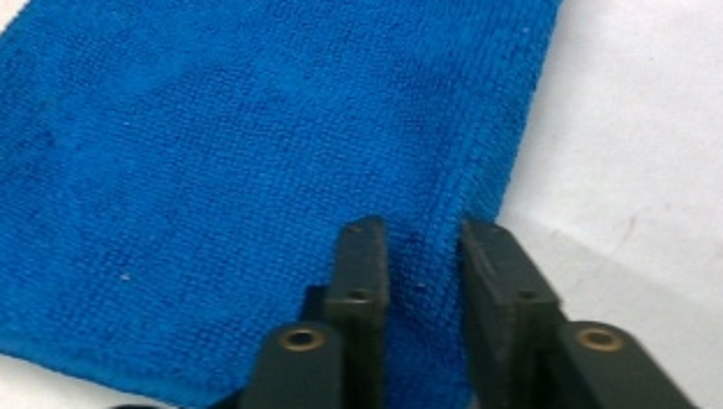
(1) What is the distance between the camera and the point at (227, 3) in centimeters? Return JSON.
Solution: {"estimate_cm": 15.0}
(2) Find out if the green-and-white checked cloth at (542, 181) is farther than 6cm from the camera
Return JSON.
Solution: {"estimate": null}
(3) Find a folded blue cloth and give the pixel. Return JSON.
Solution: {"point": [236, 146]}
